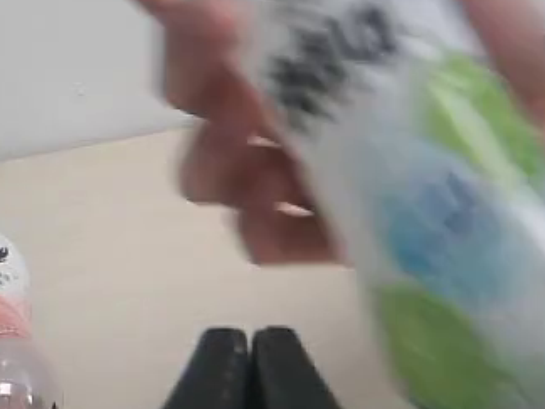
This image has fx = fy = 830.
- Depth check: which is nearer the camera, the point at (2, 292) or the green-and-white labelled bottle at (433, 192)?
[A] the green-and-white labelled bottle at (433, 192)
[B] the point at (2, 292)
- A
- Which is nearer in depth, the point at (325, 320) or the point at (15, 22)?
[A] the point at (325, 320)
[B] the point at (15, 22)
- A
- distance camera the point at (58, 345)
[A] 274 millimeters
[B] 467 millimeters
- B
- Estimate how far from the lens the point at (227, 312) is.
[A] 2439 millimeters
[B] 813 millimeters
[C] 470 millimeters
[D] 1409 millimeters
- C
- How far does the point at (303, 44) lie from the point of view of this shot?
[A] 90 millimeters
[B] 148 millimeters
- B
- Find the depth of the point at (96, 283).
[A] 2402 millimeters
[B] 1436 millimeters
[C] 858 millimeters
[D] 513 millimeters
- D
